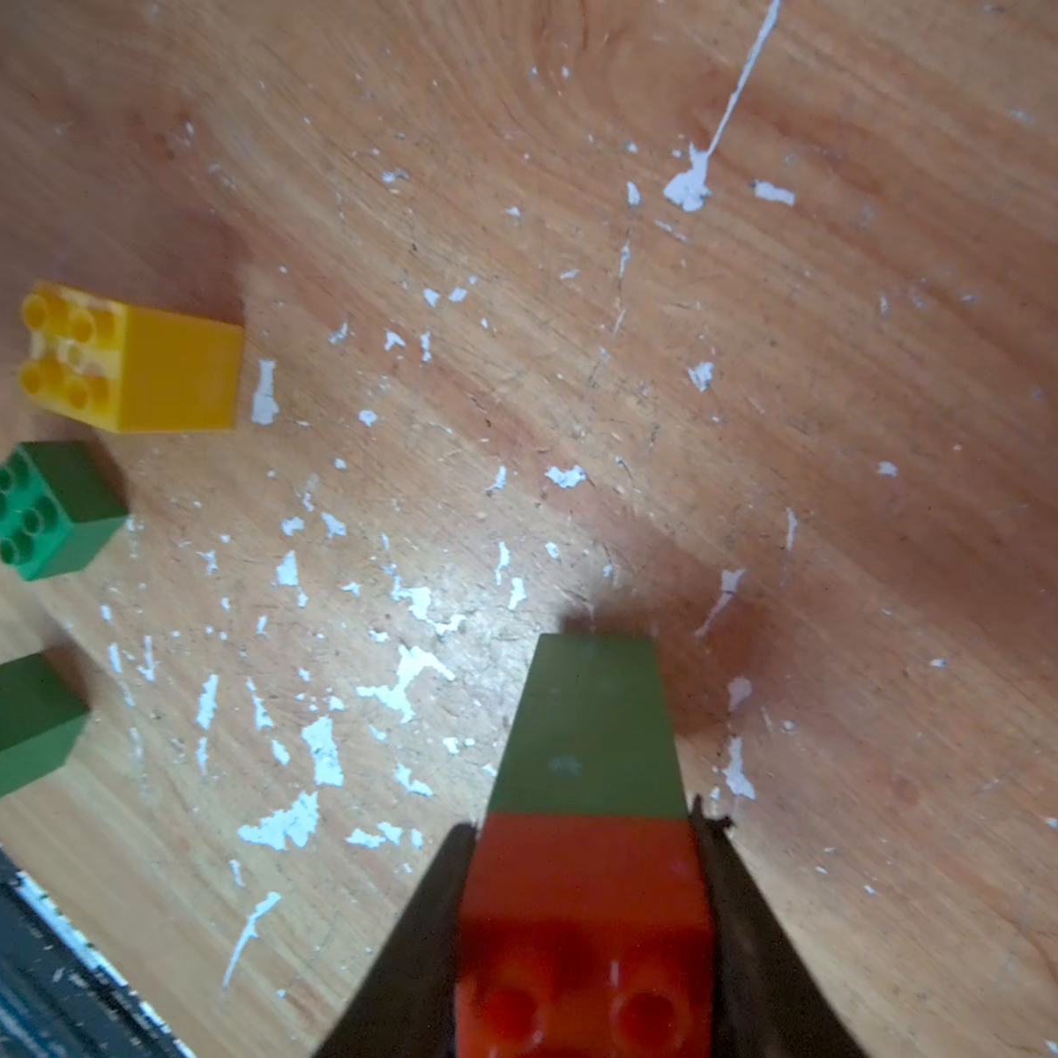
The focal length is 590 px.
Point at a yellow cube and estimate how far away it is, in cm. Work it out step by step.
Location: (130, 368)
Edges: (112, 431), (141, 308)
Size in pixels = √((141 - 112)² + (431 - 308)²) = 126 px
Actual size ≈ 3.1 cm
Depth = focal length × actual size / size in pixels = 590 × 3.1 / 126 = 14.5 cm
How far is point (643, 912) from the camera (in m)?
0.068
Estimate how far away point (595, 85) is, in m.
0.152
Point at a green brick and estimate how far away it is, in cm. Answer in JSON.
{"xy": [53, 512], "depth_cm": 19.3}
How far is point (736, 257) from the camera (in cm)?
14.8
